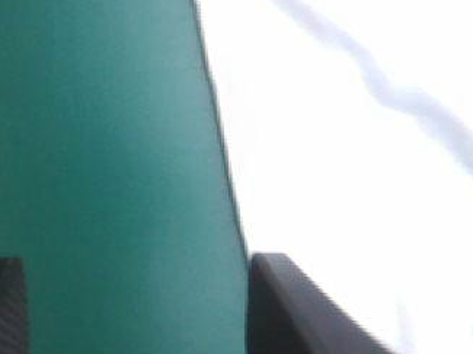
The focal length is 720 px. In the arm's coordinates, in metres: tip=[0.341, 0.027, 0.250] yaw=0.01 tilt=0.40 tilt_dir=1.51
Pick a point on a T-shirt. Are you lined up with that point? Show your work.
T-shirt: pixel (415, 79)
Going straight down, the gripper lands at: (123, 208)
Offset right in the image ≈ 0.118 m
Offset up in the image ≈ 0.049 m
Image right, in the arm's axes = (cos(yaw), sin(yaw)) = (cos(0.01), sin(0.01)) = (1.000, 0.010)
Image up, in the arm's axes = (-sin(yaw), cos(yaw)) = (-0.010, 1.000)
Move = offset right * image right + offset up * image up = 0.118 * (1.000, 0.010) + 0.049 * (-0.010, 1.000) = (0.118, 0.050) m
New position = tip + move = (0.341, 0.027) + (0.118, 0.050) = (0.459, 0.077) m
Length of the move = sqrt(0.118^2 + 0.050^2) = 0.128 m
Lined up (within 0.02 m)? 0.128 >= 0.02, so no
